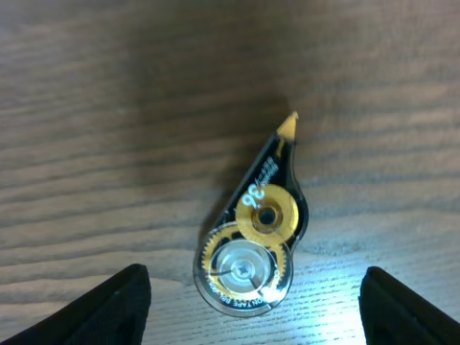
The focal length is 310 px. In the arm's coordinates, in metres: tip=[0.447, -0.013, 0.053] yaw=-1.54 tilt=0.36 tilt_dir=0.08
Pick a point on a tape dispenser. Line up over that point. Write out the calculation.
Tape dispenser: pixel (251, 239)
Spot straight below the gripper: (253, 237)
Offset right in the image ≈ -0.001 m
Offset up in the image ≈ -0.001 m
Image right, in the arm's axes = (cos(yaw), sin(yaw)) = (cos(-1.54), sin(-1.54)) = (0.031, -1.000)
Image up, in the arm's axes = (-sin(yaw), cos(yaw)) = (1.000, 0.031)
Move = offset right · image right + offset up · image up = -0.001 · (0.031, -1.000) + (-0.001) · (1.000, 0.031) = (-0.001, 0.001) m
New position = tip + move = (0.447, -0.013) + (-0.001, 0.001) = (0.446, -0.012) m
Length of the move = √((-0.001)² + 0.001²) = 0.001 m
Lined up already (within 0.02 m)? 0.001 < 0.02, so yes
